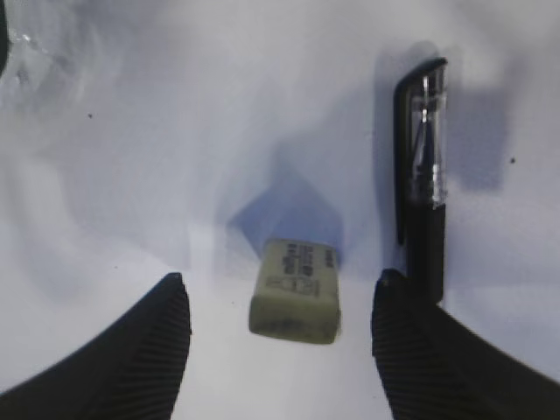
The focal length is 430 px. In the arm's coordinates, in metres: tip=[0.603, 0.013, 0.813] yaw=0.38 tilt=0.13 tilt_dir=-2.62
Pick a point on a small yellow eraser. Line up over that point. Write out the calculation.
Small yellow eraser: at (294, 304)
Where the gripper would land: (277, 283)
Gap right in the picture ≈ 0.006 m
Gap up in the picture ≈ 0.006 m (measured parallel to the ground, though from here the point appears below the landing spot)
Picture right, in the arm's axes = (cos(yaw), sin(yaw)) = (cos(0.38), sin(0.38)) = (0.929, 0.371)
Picture up, in the arm's axes = (-sin(yaw), cos(yaw)) = (-0.371, 0.929)
Move = gap right * picture right + gap up * picture up = 0.006 * (0.929, 0.371) + 0.006 * (-0.371, 0.929) = (0.003, 0.008) m
Goal = tip + move = (0.603, 0.013) + (0.003, 0.008) = (0.606, 0.021) m
Distance to move = sqrt(0.003^2 + 0.008^2) = 0.009 m
Lined up before moving (within 0.02 m)? 0.009 < 0.02, so yes
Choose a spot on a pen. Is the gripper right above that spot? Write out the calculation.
Pen: at (421, 192)
Where the gripper would land: (277, 283)
Gap right in the picture ≈ 0.037 m
Gap up in the picture ≈ 0.026 m
Picture right, in the arm's axes = (cos(yaw), sin(yaw)) = (cos(0.38), sin(0.38)) = (0.929, 0.371)
Picture up, in the arm's axes = (-sin(yaw), cos(yaw)) = (-0.371, 0.929)
Move = gap right * picture right + gap up * picture up = 0.037 * (0.929, 0.371) + 0.026 * (-0.371, 0.929) = (0.025, 0.038) m
Goal = tip + move = (0.603, 0.013) + (0.025, 0.038) = (0.628, 0.051) m
Distance to move = sqrt(0.025^2 + 0.038^2) = 0.045 m
Lined up (within 0.02 m)? 0.045 >= 0.02, so no
